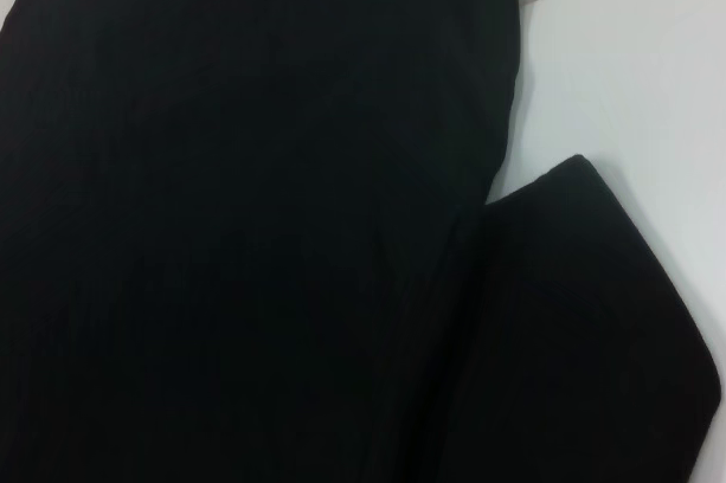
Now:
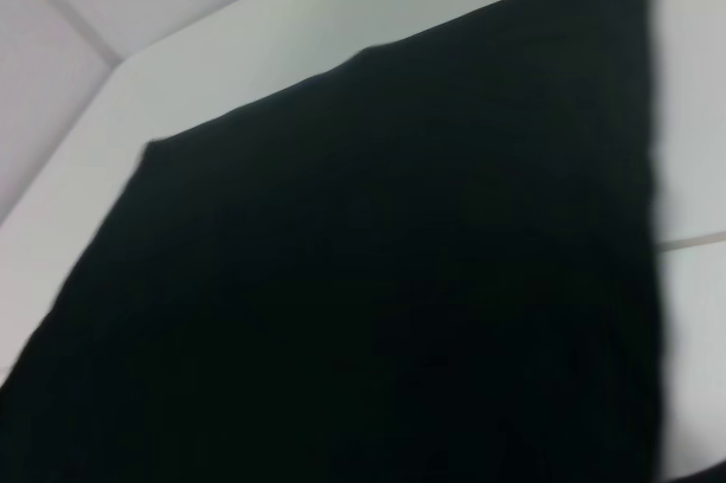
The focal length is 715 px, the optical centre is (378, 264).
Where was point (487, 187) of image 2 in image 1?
out of view
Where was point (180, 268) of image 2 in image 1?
[61, 97]
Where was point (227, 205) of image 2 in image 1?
[104, 28]
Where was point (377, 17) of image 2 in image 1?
out of view
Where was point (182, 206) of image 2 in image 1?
[60, 36]
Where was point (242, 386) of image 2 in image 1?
[127, 198]
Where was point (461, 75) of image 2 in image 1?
out of view
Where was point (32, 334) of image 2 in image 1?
out of view
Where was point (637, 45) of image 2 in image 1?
out of view
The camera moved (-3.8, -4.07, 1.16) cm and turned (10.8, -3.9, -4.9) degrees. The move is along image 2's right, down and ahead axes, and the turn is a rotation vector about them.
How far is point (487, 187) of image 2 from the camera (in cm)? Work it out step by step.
Same point in image 1: out of view, so can't triangulate
Estimated depth ≈ 42.8 cm
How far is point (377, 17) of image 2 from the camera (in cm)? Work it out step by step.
Same point in image 1: out of view, so can't triangulate
Estimated depth ≈ 69.5 cm
